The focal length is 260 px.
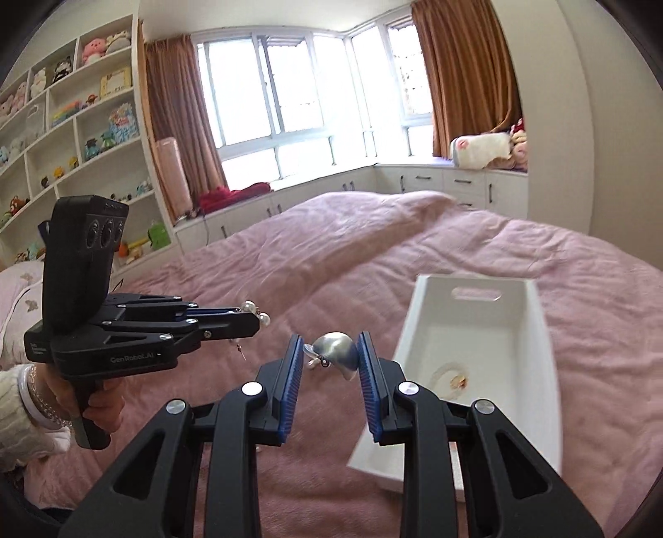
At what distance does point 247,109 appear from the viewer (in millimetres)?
1911

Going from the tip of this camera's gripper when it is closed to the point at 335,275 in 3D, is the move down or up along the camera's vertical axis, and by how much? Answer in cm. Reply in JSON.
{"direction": "up", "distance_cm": 3.7}

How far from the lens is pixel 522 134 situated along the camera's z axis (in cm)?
108.8

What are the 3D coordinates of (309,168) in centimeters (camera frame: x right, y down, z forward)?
(-23.1, -112.3, 250.4)

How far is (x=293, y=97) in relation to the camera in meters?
2.177

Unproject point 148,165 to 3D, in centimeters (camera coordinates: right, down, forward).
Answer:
(-87.8, -52.5, 90.3)

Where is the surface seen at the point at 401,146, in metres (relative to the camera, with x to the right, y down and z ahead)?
(0.767, -1.416, 2.468)

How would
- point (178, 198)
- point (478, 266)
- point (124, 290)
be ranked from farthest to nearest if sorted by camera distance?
point (178, 198)
point (124, 290)
point (478, 266)

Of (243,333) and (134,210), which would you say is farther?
(134,210)

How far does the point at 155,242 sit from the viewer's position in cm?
104.4

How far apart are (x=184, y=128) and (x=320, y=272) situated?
179.1 cm

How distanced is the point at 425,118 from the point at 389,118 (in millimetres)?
521

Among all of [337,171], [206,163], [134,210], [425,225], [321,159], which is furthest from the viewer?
[321,159]

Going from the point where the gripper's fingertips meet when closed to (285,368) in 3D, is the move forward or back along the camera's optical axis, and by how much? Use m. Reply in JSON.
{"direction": "back", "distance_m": 0.037}

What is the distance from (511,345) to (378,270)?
1.029 feet

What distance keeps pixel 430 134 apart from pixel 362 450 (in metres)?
2.681

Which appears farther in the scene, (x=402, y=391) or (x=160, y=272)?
(x=160, y=272)

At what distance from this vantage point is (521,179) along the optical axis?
3.800 ft

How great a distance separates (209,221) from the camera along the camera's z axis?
148.8 cm

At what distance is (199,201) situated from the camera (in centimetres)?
163.6

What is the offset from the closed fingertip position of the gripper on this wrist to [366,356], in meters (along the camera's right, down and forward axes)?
(0.013, -0.004, -0.031)

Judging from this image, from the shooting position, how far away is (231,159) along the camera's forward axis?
1.981 metres

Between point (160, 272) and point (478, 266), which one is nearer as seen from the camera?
point (478, 266)

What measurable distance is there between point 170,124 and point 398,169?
189.9 centimetres

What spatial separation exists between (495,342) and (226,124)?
2.422 m

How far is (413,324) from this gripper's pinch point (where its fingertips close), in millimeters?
186

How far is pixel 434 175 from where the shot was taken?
1715 millimetres
